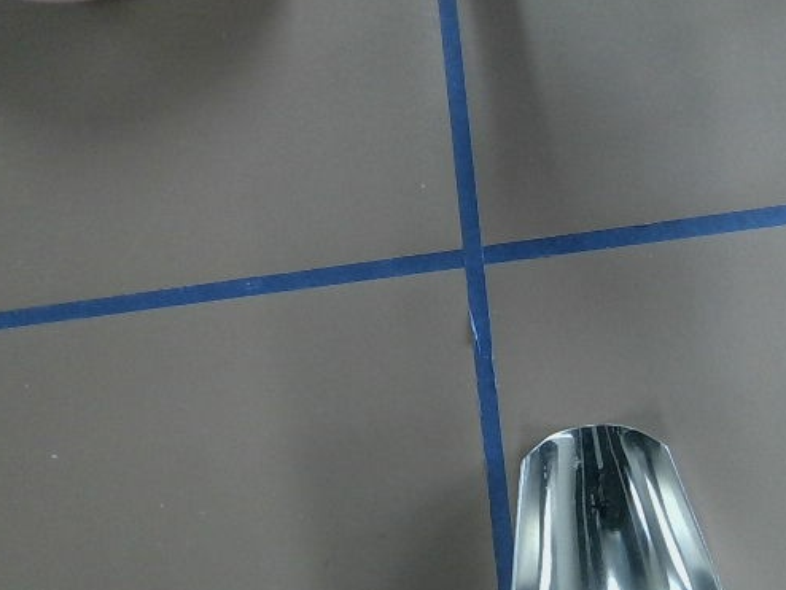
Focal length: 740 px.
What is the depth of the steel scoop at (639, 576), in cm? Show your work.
True span ≈ 9.5 cm
Endpoints: (513, 576), (716, 576)
Span in the image = 716 - 513 = 203 px
Distance from the camera = focal length * true span / span in the image = 740 * 9.5 / 203 = 34.6 cm
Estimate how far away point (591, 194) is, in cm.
38.4
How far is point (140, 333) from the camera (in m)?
0.41
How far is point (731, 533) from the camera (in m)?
0.36
